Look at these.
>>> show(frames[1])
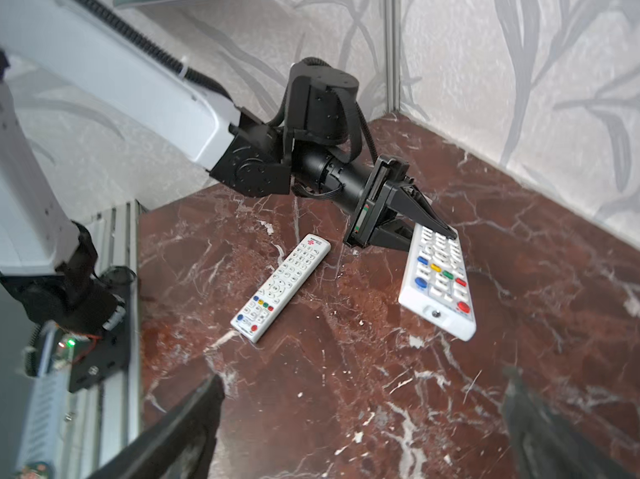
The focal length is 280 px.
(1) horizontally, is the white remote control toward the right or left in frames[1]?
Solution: right
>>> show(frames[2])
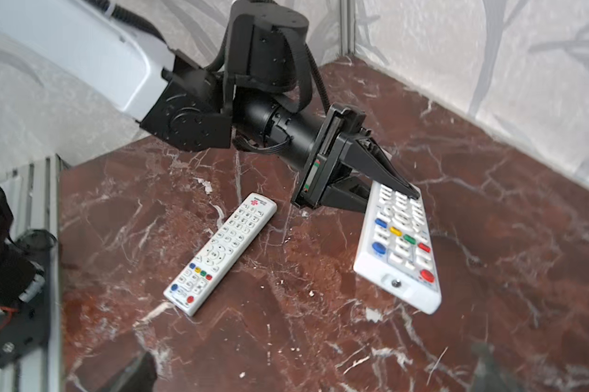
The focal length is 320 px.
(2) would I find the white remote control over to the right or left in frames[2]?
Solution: right
